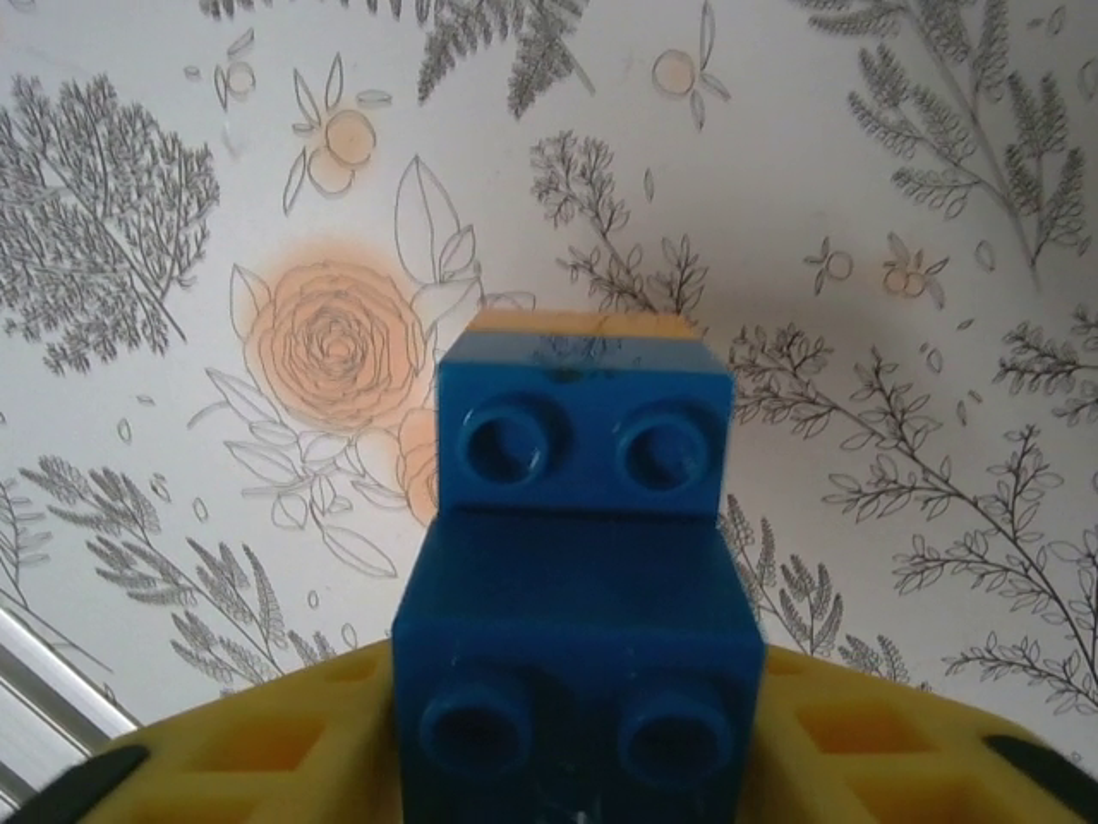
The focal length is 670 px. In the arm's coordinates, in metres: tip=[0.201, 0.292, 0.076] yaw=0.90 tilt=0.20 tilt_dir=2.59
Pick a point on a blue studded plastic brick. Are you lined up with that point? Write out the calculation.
Blue studded plastic brick: at (577, 653)
Spot straight below the gripper: (562, 666)
Gap right in the picture ≈ 0.001 m
Gap up in the picture ≈ 0.018 m
Picture right, in the arm's axes = (cos(yaw), sin(yaw)) = (cos(0.90), sin(0.90)) = (0.622, 0.783)
Picture up, in the arm's axes = (-sin(yaw), cos(yaw)) = (-0.783, 0.622)
Move = gap right · picture right + gap up · picture up = 0.001 · (0.622, 0.783) + 0.018 · (-0.783, 0.622) = (-0.013, 0.012) m
Goal = tip + move = (0.201, 0.292) + (-0.013, 0.012) = (0.188, 0.304) m
Length of the move = √((-0.013)² + 0.012²) = 0.018 m
Lined up (within 0.02 m)? 0.018 < 0.02, so yes
